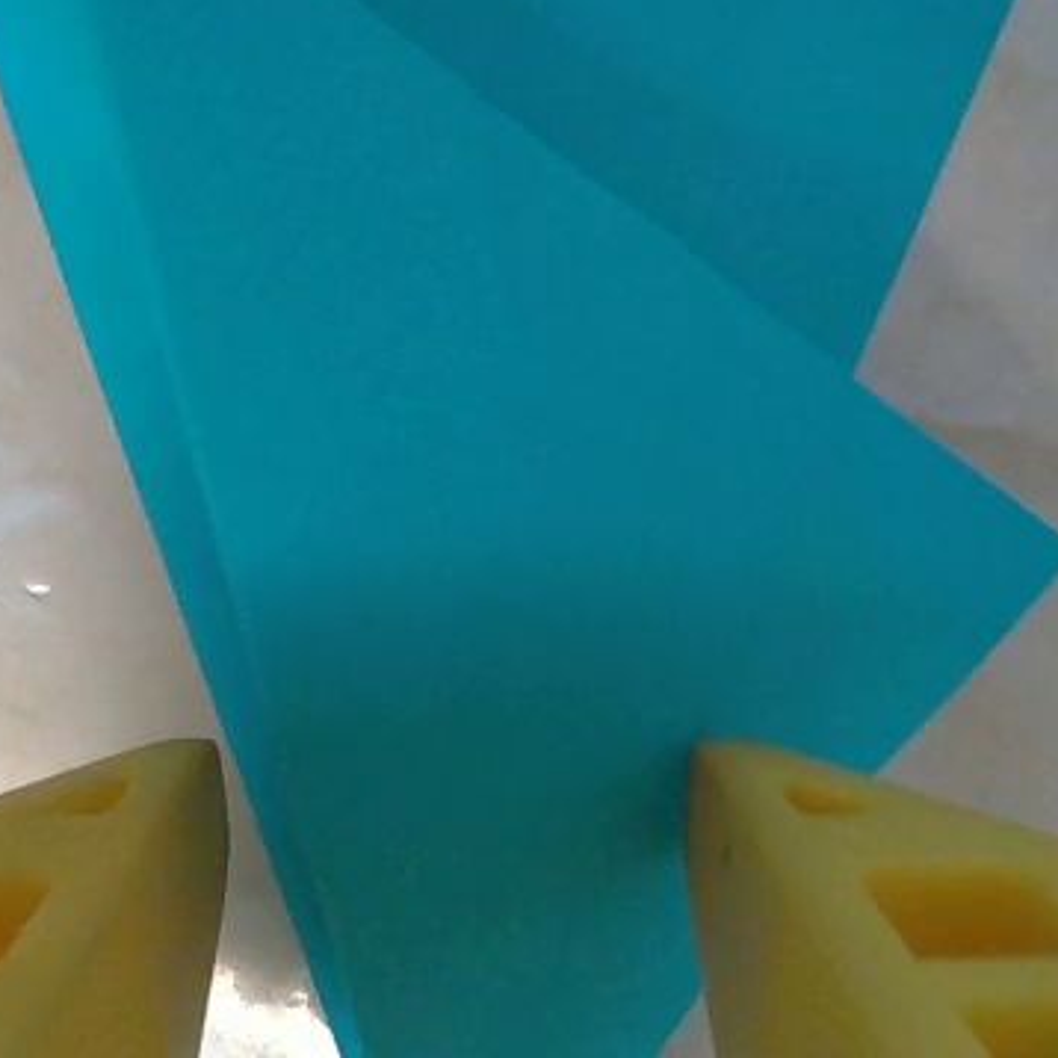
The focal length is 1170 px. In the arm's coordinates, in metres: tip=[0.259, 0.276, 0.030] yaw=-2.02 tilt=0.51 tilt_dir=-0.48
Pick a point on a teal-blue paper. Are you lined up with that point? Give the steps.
Teal-blue paper: at (527, 489)
Going straight down, the gripper lands at: (459, 784)
Gap right in the picture ≈ 0.006 m
Gap up in the picture ≈ 0.025 m
Picture right, in the arm's axes = (cos(yaw), sin(yaw)) = (cos(-2.02), sin(-2.02)) = (-0.434, -0.901)
Picture up, in the arm's axes = (-sin(yaw), cos(yaw)) = (0.901, -0.434)
Move = gap right * picture right + gap up * picture up = 0.006 * (-0.434, -0.901) + 0.025 * (0.901, -0.434) = (0.020, -0.016) m
Target = tip + move = (0.259, 0.276) + (0.020, -0.016) = (0.279, 0.260) m
Distance to move = sqrt(0.020^2 + (-0.016)^2) = 0.026 m
Lined up (within 0.02 m)? 0.026 >= 0.02, so no
